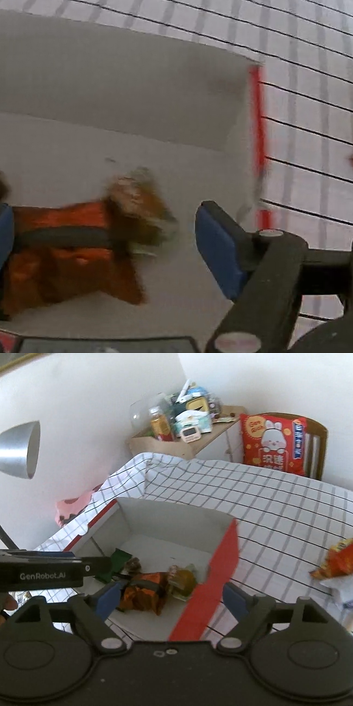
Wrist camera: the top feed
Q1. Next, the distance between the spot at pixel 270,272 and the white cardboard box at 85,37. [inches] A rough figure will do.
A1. The estimated distance from the white cardboard box at 85,37 to the spot at pixel 270,272 is 11 in.

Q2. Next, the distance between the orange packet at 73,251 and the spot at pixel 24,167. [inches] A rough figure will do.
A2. The estimated distance from the spot at pixel 24,167 to the orange packet at 73,251 is 4 in.

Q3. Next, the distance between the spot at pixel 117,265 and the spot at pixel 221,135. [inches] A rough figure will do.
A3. The estimated distance from the spot at pixel 221,135 to the spot at pixel 117,265 is 6 in.

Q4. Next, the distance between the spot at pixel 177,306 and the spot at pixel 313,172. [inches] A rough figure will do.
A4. The estimated distance from the spot at pixel 313,172 to the spot at pixel 177,306 is 7 in.

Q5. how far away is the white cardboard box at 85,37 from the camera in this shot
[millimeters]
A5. The white cardboard box at 85,37 lies at roughly 314 mm from the camera.

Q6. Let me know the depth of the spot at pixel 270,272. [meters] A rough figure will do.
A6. Relative to the camera, the spot at pixel 270,272 sits at a depth of 0.09 m.

